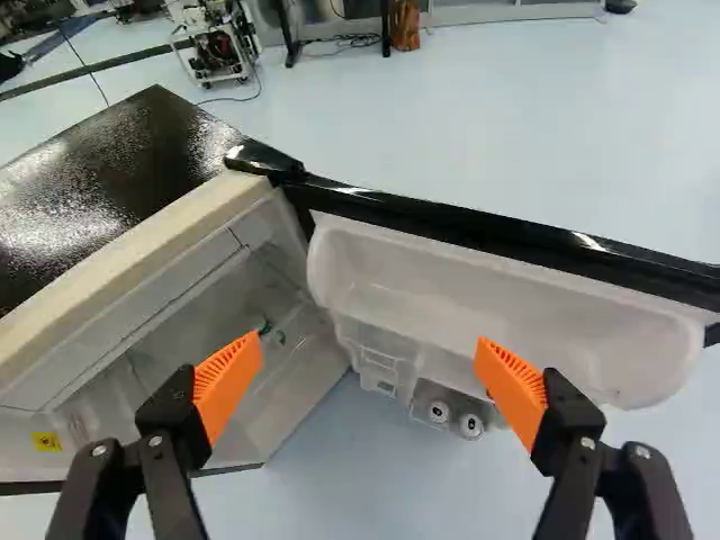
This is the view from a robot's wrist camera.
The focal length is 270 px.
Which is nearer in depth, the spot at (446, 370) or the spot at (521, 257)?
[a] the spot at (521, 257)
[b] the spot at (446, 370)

[a] the spot at (521, 257)

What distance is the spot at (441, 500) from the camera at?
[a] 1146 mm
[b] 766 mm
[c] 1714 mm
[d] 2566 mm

[b] 766 mm

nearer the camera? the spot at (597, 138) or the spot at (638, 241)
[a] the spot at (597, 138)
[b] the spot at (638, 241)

[b] the spot at (638, 241)

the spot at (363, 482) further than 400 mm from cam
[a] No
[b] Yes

[b] Yes

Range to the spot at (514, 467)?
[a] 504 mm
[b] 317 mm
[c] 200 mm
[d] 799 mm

[d] 799 mm

